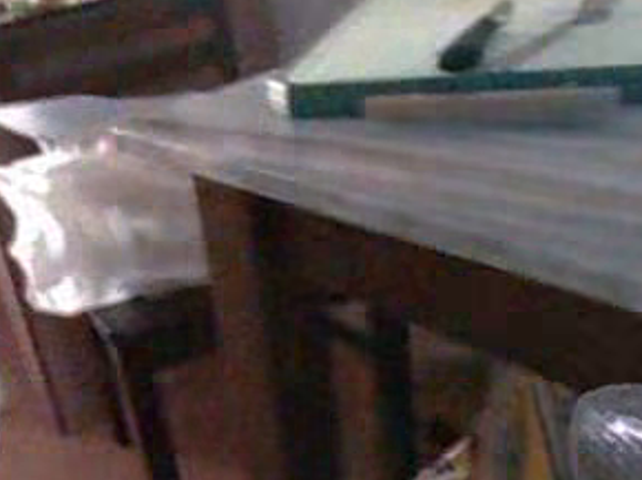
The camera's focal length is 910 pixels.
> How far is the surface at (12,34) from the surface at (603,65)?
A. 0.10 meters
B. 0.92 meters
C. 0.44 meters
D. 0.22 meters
B.
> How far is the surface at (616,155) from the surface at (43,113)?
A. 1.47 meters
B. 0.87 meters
B.
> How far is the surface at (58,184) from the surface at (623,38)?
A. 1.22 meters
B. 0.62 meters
B.
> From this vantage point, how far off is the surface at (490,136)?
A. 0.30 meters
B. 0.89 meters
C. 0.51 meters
C.
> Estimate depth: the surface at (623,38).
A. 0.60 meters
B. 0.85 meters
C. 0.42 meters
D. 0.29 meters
A.
